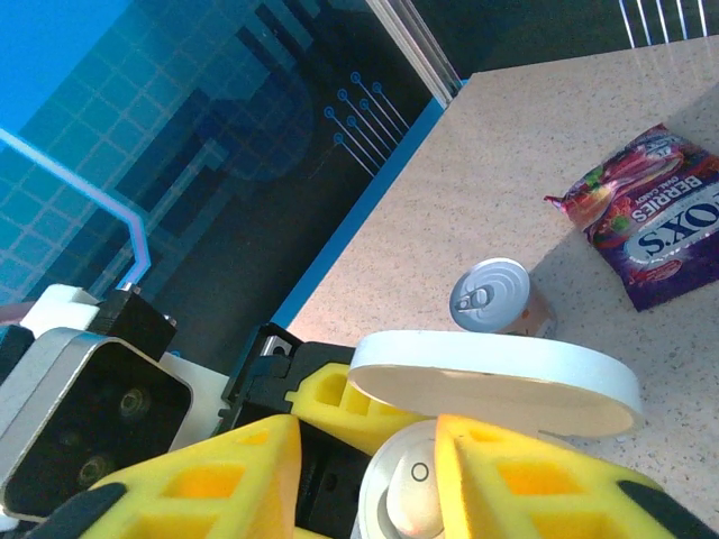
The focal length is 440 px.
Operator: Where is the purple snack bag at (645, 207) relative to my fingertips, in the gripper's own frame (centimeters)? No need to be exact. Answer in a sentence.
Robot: Shift 23 centimetres to the right, 4 centimetres down and 28 centimetres forward.
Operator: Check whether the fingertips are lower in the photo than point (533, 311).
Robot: Yep.
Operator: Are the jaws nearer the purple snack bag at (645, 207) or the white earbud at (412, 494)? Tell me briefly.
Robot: the white earbud
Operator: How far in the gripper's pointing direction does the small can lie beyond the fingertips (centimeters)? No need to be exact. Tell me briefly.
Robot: Looks like 26 centimetres.
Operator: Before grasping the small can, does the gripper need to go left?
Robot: nope
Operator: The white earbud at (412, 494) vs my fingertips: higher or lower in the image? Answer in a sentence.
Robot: In the image, the white earbud at (412, 494) appears lower than the fingertips.
